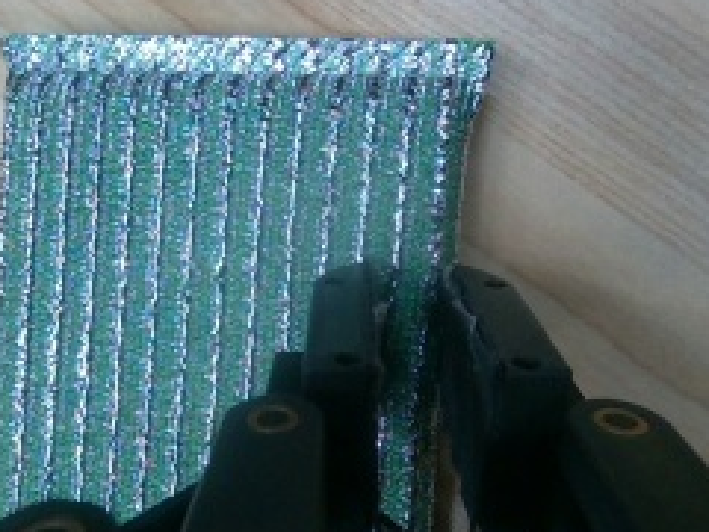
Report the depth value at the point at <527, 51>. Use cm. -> The camera sees the point at <527, 51> at a depth of 11.7cm.
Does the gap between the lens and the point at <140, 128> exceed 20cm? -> no
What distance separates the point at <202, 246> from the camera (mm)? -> Measured from the camera, the point at <202, 246> is 110mm away.
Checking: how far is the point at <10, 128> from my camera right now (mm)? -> The camera sees the point at <10, 128> at a depth of 119mm.
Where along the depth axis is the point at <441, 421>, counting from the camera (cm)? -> The range from the camera to the point at <441, 421> is 9.8cm.
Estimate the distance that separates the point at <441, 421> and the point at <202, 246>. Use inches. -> Between the point at <441, 421> and the point at <202, 246>, the distance is 1.9in.
